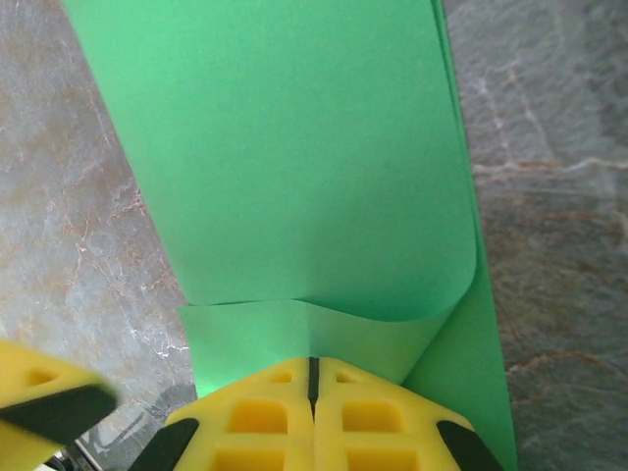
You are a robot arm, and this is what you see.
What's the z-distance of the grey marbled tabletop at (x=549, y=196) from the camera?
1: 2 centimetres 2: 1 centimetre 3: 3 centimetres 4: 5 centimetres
4
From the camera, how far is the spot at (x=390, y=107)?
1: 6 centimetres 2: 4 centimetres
1
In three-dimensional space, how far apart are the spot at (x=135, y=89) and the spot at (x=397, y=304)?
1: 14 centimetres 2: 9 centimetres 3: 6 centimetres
2
